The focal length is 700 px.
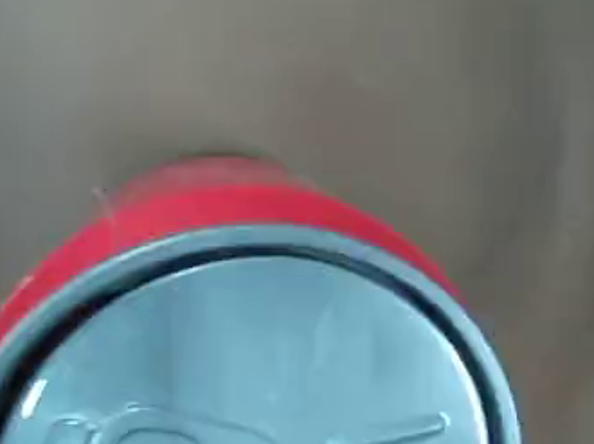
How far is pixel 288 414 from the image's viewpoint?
0.177m

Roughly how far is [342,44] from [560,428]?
0.284 metres

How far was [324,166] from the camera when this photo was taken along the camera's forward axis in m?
0.400

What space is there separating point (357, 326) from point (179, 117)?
23.9cm

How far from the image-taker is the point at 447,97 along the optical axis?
15.98 inches

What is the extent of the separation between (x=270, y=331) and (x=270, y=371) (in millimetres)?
11

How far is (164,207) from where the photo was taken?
0.629ft

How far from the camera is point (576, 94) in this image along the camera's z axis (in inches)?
16.43

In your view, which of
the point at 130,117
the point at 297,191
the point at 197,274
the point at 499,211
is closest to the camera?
the point at 197,274

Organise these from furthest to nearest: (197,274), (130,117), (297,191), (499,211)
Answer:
(499,211), (130,117), (297,191), (197,274)

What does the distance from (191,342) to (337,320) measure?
36 millimetres

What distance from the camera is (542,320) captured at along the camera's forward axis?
431 mm

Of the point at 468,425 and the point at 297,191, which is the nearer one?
the point at 468,425

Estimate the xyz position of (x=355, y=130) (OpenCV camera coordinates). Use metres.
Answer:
(0.034, -0.052, 0.400)

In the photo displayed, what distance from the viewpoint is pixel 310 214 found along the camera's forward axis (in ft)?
0.590

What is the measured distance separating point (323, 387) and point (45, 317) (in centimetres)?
6.9

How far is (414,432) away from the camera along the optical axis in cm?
17.5

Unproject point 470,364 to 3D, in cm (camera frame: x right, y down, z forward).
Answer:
(4.6, 3.8, 18.1)

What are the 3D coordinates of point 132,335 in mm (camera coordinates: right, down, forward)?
(-39, 28, 174)

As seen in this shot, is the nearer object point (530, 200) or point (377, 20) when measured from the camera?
point (377, 20)

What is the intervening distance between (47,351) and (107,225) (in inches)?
1.55

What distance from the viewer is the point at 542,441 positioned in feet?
1.447

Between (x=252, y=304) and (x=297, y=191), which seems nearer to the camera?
(x=252, y=304)
